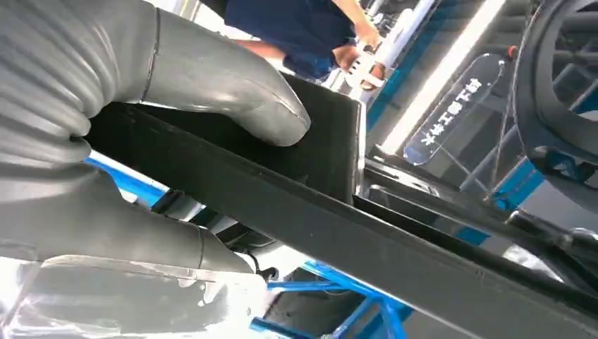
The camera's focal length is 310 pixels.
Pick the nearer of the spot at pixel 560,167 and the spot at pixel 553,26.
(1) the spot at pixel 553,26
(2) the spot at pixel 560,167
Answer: (1) the spot at pixel 553,26
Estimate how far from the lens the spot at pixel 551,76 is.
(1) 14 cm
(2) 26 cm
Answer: (2) 26 cm
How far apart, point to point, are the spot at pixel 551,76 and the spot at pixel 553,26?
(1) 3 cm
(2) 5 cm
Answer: (2) 5 cm
